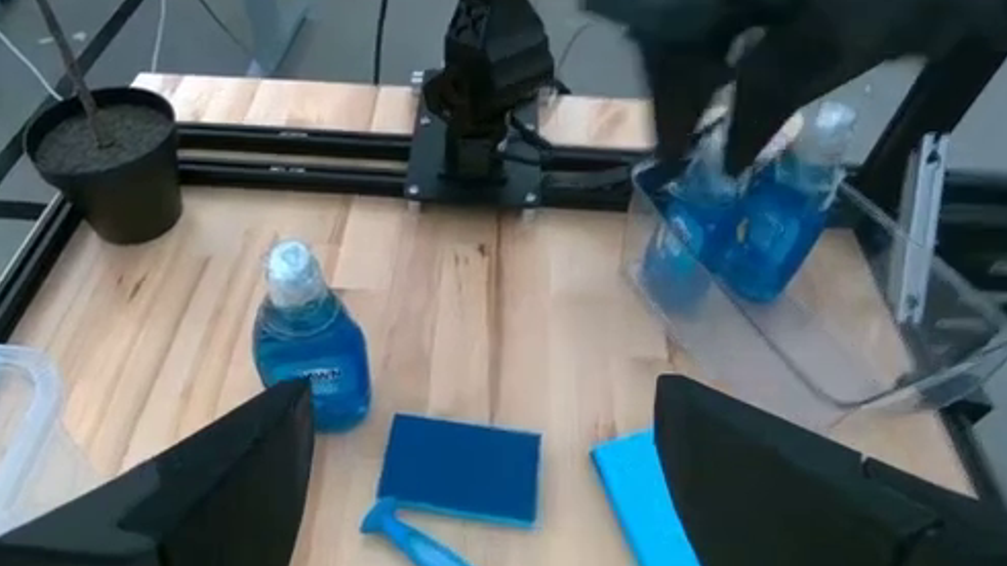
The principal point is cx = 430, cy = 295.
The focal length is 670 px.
**I need the 3D location of the soap bottle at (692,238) in the camera's coordinate frame (x right, y down, z forward). What is it in inches?**
(7.7, -1.7, 19.4)

**Provide the 3D position vector of the dark blue rectangular sponge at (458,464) in the camera's frame, axes x right, y down, z forward, in inches.**
(0.8, 4.5, 17.7)

